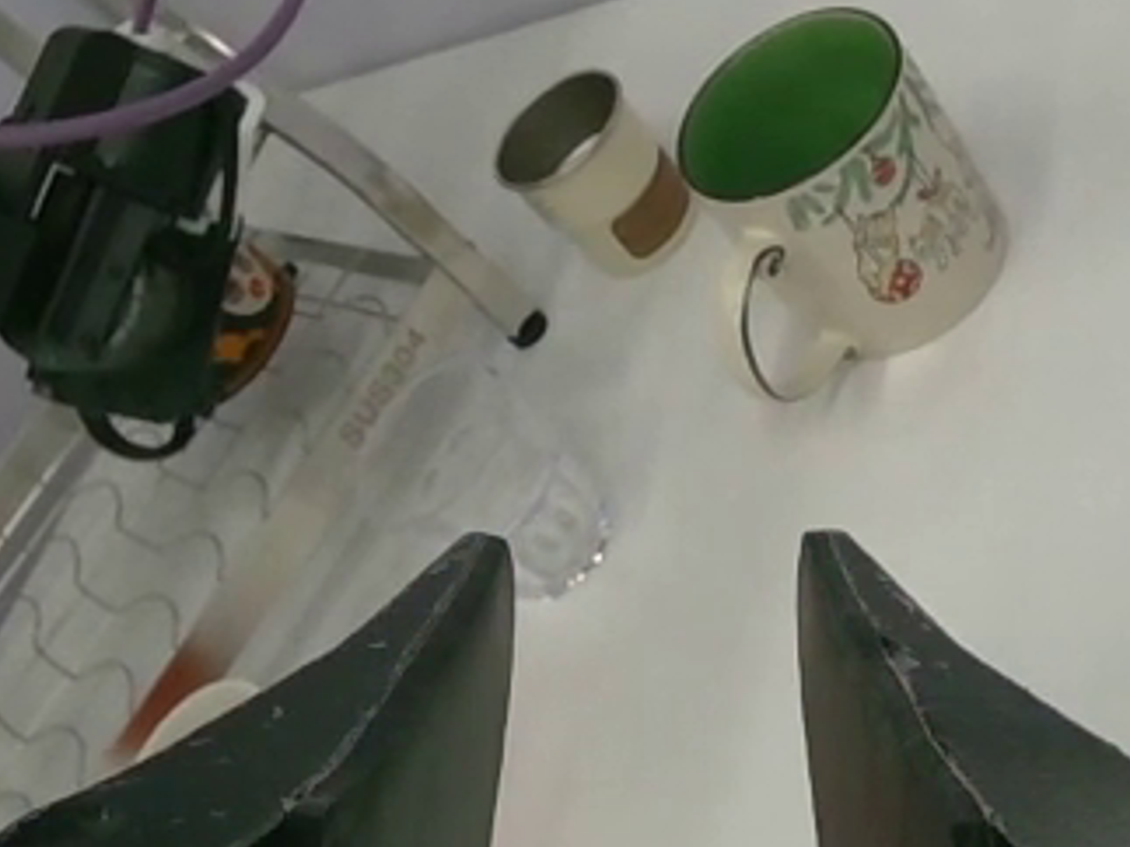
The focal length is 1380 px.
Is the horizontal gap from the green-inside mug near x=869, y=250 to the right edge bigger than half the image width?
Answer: No
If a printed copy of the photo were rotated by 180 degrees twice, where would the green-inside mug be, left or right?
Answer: Right
